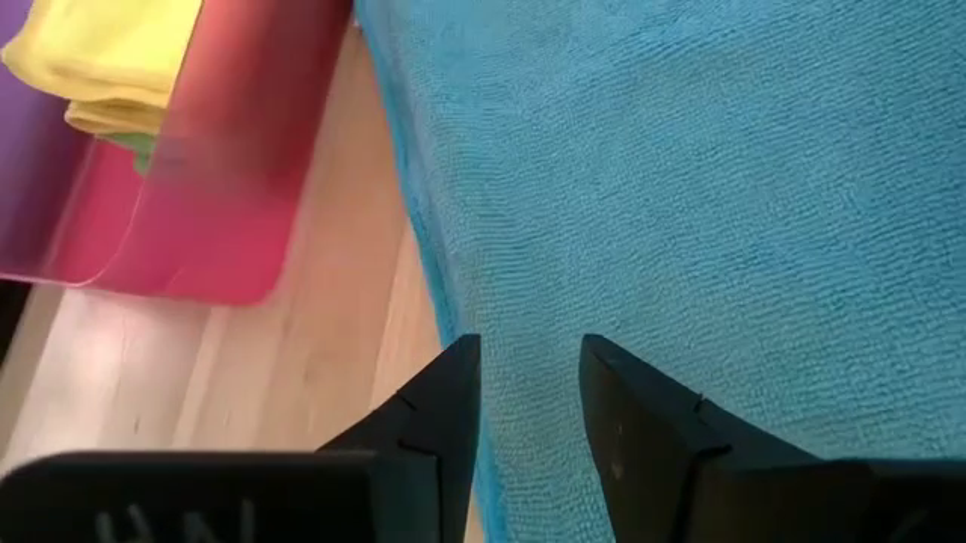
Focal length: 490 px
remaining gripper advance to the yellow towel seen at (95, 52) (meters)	0.109
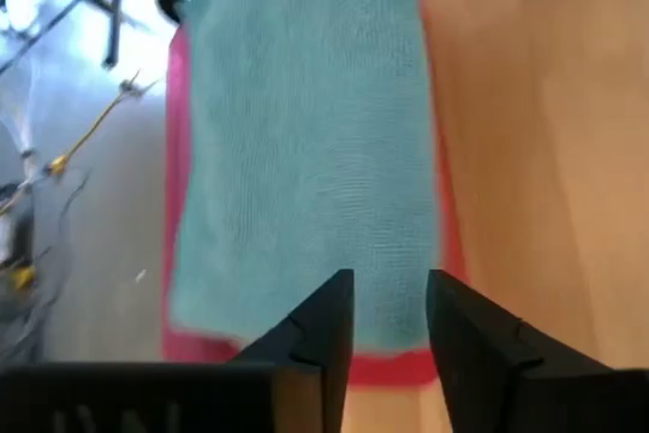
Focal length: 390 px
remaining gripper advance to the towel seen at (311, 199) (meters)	0.048
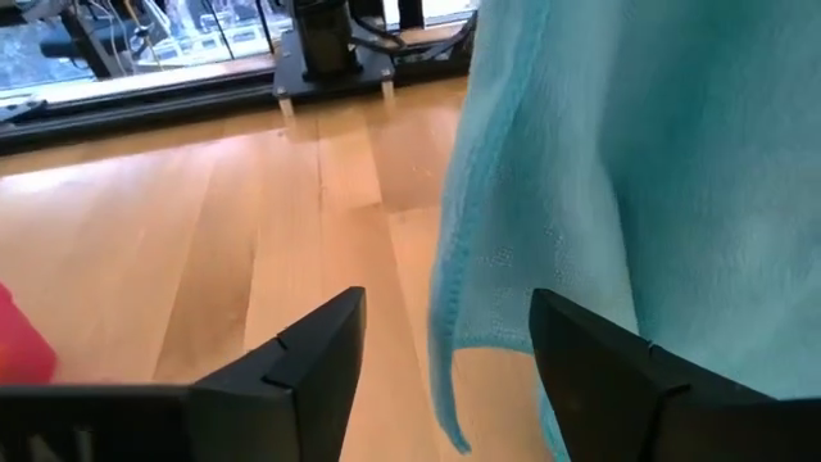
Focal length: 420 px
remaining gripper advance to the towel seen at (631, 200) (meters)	0.026
